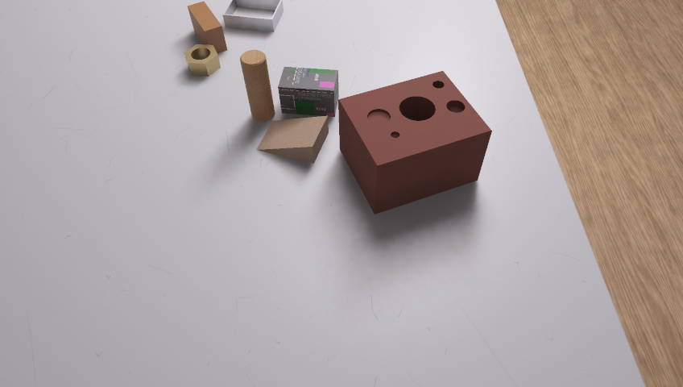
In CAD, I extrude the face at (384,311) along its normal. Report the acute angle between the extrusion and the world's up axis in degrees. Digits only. 0
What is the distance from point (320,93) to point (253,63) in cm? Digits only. 8.4
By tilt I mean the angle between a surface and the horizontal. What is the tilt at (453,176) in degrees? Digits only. 90
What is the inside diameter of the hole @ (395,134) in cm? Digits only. 0.9
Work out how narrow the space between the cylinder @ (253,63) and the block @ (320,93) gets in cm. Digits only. 0.8
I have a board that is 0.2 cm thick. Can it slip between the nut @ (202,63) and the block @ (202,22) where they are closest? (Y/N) Y.
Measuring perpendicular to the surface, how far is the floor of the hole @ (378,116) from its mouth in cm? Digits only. 0.4
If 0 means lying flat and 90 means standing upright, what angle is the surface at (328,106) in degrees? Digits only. 90
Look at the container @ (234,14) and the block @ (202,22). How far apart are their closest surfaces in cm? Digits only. 1.7
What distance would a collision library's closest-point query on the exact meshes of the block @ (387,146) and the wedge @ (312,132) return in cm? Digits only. 2.0
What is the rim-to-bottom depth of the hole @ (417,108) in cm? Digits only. 3.1
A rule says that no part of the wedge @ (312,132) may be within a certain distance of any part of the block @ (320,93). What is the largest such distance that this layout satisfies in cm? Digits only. 1.5
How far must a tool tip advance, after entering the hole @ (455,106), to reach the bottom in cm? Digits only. 0.8
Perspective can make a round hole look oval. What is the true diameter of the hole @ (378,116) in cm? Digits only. 2.3
